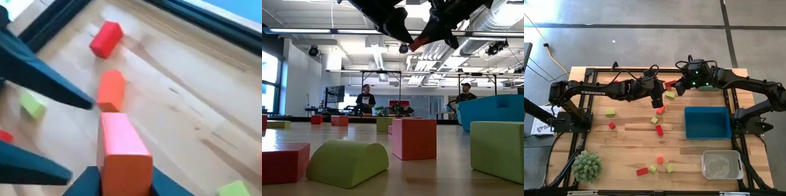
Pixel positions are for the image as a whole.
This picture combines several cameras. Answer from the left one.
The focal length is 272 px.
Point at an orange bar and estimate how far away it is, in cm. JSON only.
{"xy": [121, 175], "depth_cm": 8.5}
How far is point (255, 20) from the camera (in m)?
0.40
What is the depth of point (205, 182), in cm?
33.1
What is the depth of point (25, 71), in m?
0.14
